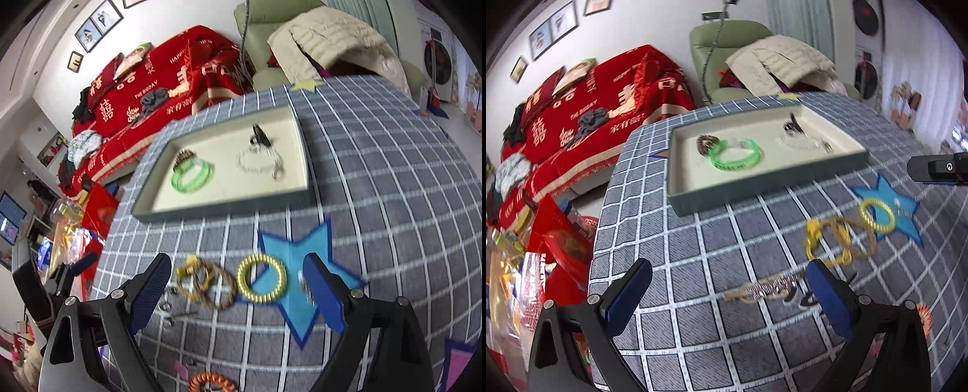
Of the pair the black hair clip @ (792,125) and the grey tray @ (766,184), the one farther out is the black hair clip.
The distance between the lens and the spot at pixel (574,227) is 404 millimetres.
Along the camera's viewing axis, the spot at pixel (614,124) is 917 millimetres out.
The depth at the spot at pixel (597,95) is 1076 millimetres.
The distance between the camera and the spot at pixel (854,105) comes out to 440 millimetres.
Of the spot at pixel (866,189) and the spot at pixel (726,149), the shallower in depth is the spot at pixel (866,189).
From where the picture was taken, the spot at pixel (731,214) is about 214 millimetres away.
